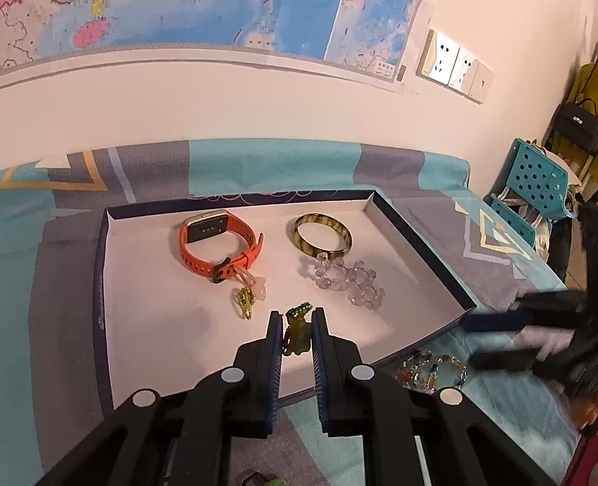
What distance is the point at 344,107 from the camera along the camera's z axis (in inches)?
14.82

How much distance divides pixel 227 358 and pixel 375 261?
17.8 centimetres

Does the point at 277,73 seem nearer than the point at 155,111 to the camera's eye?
No

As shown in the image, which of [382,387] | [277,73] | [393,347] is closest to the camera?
[382,387]

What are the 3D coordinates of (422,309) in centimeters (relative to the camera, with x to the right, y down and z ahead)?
(11.8, 6.3, 25.3)

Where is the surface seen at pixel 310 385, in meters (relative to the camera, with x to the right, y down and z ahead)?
(0.008, 0.095, 0.176)

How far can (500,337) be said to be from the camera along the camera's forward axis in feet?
0.81

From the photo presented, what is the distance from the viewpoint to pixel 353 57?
1.070ft

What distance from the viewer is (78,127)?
225 mm

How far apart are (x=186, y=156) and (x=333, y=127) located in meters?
0.21

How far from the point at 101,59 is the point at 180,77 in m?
0.09

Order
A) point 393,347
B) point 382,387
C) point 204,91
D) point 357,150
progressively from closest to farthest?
point 382,387 < point 393,347 < point 204,91 < point 357,150

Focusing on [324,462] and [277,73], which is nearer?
[324,462]

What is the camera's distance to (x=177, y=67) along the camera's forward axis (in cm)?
24.4

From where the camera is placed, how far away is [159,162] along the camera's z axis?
284 mm

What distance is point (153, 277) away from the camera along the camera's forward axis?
0.21 metres

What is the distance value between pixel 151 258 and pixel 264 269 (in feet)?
0.32

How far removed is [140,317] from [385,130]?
43.6 centimetres

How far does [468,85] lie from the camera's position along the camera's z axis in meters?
0.44

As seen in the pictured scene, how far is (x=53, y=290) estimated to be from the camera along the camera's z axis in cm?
16.5

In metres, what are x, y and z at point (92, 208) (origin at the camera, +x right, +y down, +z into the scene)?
(-0.218, -0.037, 0.248)

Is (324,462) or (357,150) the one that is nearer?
(324,462)

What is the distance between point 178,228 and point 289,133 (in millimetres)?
201
